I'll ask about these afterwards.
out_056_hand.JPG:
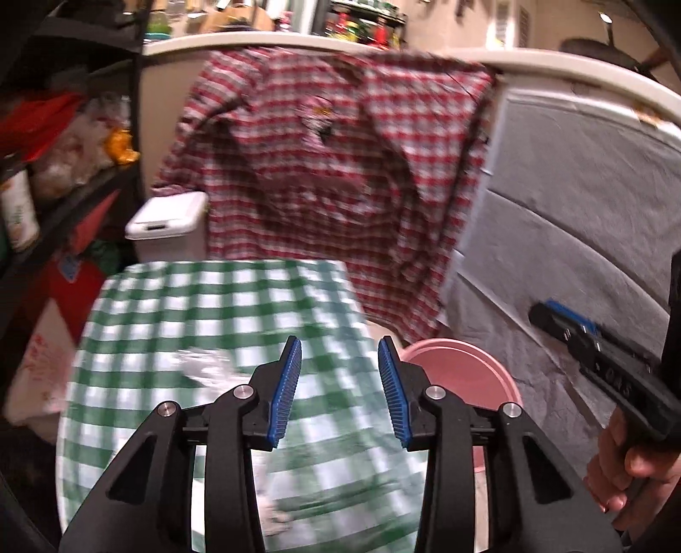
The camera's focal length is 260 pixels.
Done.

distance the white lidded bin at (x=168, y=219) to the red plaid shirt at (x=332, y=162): 43 centimetres.
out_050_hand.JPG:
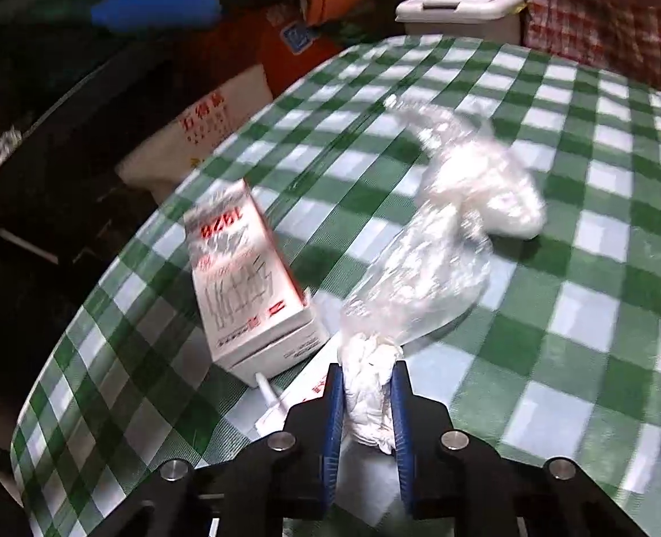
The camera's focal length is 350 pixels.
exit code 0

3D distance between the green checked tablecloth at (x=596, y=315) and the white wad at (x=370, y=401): 12 centimetres.
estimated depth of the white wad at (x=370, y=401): 11 centimetres.
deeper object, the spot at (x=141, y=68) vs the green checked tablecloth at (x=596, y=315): The spot at (x=141, y=68).
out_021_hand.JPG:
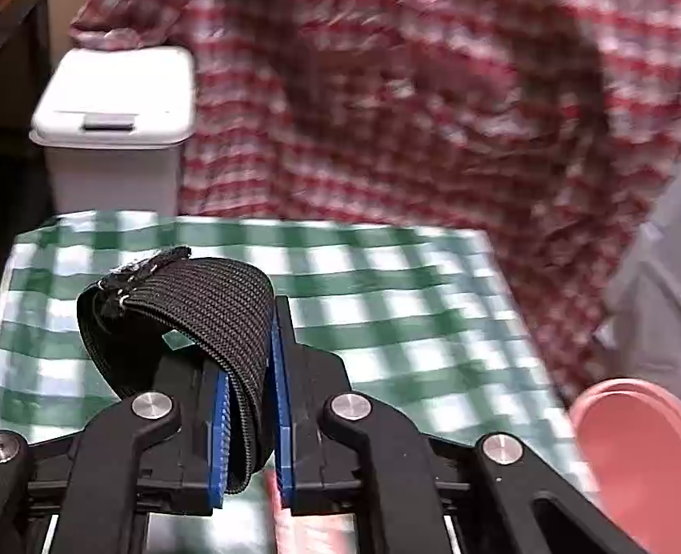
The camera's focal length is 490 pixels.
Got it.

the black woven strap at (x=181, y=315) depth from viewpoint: 9 centimetres.
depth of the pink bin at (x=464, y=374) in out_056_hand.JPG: 45 centimetres.
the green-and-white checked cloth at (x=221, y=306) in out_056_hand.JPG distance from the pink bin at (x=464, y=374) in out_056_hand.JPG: 46 centimetres.
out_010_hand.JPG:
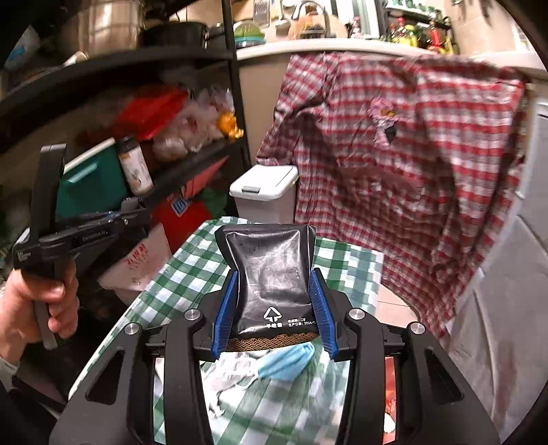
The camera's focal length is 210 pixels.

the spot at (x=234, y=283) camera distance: 10 centimetres.
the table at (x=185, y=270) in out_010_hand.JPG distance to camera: 45 centimetres.
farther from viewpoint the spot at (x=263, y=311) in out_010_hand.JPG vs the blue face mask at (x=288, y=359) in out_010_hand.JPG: The blue face mask at (x=288, y=359) in out_010_hand.JPG.
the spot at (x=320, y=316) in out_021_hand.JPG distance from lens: 42 centimetres.
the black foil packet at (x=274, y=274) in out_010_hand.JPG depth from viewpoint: 12 centimetres.
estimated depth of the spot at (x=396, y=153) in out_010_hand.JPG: 50 centimetres.
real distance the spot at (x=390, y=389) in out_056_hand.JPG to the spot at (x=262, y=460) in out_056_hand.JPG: 22 centimetres.
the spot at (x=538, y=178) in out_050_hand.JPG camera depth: 20 centimetres.
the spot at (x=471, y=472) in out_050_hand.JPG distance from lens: 6 centimetres.
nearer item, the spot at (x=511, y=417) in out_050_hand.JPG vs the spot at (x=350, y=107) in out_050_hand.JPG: The spot at (x=511, y=417) in out_050_hand.JPG.
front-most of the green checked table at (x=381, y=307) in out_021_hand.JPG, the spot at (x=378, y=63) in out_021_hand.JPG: The green checked table at (x=381, y=307) in out_021_hand.JPG.
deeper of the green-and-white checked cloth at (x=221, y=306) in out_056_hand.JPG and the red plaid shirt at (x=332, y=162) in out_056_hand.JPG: The red plaid shirt.
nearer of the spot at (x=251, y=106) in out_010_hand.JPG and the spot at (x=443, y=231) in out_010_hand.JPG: The spot at (x=443, y=231) in out_010_hand.JPG.
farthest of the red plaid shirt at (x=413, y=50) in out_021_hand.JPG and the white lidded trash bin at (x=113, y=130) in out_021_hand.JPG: The red plaid shirt.
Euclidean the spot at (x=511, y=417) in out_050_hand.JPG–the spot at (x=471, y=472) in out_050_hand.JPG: 8 centimetres.
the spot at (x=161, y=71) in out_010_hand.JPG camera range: 56 centimetres.
